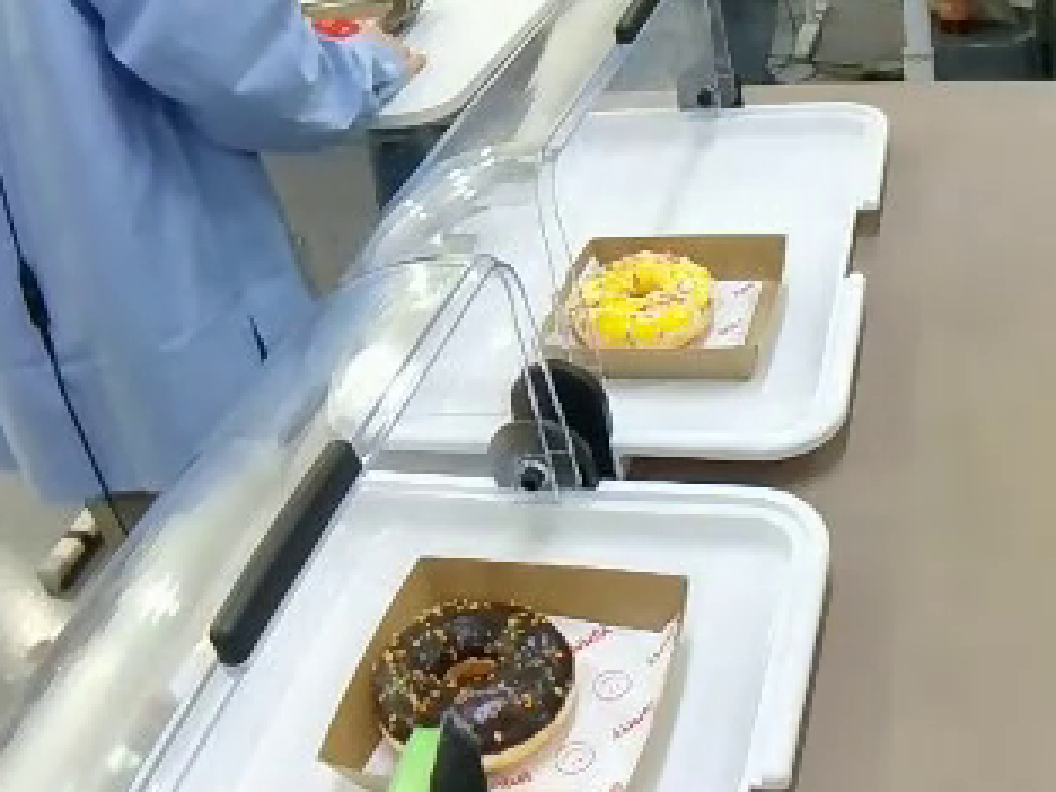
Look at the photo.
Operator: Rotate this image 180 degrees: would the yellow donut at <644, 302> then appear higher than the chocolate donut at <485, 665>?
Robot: no
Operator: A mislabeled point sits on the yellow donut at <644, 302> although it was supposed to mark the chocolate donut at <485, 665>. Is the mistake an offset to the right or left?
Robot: right
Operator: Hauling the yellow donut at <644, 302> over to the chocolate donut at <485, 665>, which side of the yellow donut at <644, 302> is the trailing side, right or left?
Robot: right
